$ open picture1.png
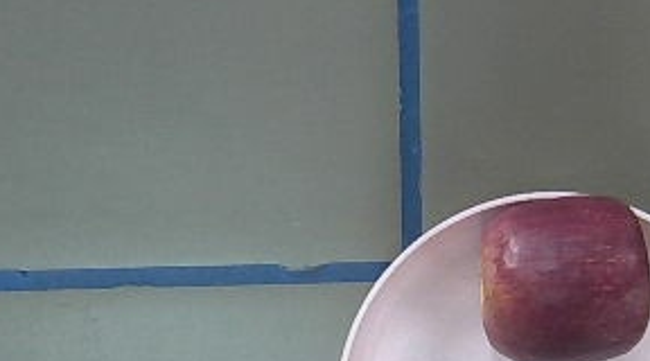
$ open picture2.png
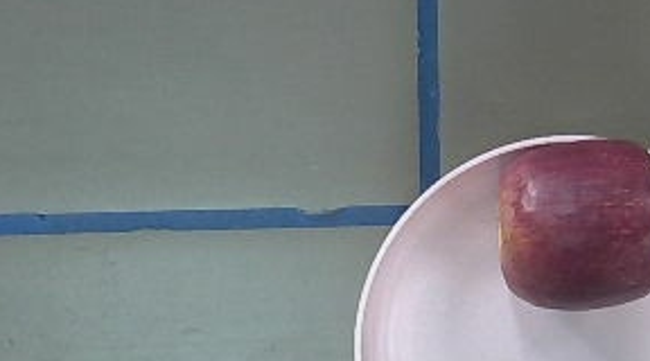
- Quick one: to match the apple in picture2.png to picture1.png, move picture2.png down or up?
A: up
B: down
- B: down
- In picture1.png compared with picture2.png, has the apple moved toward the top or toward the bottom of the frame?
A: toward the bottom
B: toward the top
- A: toward the bottom
